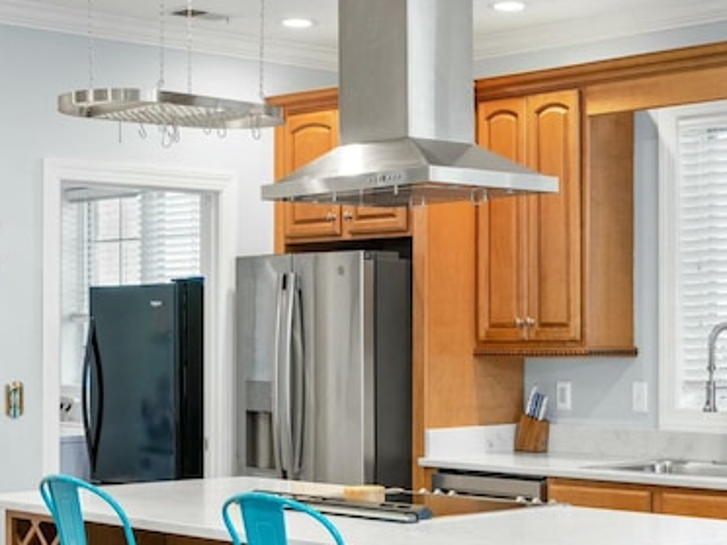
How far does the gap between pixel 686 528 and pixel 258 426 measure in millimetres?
3032

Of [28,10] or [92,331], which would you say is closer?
[28,10]

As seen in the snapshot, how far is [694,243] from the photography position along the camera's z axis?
605 cm

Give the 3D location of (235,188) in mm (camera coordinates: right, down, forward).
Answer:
(-558, -366, 6778)

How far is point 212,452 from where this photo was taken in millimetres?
6697

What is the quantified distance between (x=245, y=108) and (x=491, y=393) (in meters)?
2.28

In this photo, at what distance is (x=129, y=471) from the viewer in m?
6.96

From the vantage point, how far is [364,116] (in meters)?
4.68

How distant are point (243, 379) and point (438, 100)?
7.72ft

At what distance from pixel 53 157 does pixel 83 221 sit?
9.94 ft

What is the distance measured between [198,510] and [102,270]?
4.98m

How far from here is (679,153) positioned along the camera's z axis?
240 inches

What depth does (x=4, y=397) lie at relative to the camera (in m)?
6.06

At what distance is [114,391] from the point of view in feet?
23.3

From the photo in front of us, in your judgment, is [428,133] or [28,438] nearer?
[428,133]

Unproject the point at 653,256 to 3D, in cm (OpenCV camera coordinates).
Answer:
(117, -6, 615)

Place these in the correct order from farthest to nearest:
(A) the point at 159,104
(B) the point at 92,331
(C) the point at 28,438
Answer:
(B) the point at 92,331
(C) the point at 28,438
(A) the point at 159,104

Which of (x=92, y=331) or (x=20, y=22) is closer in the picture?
(x=20, y=22)

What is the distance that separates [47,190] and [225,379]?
115 cm

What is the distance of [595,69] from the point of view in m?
5.89

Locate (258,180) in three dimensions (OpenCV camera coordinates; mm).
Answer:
(-462, -406, 6869)

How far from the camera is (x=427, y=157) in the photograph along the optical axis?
440cm

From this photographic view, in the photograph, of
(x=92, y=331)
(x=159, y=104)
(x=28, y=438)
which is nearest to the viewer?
(x=159, y=104)
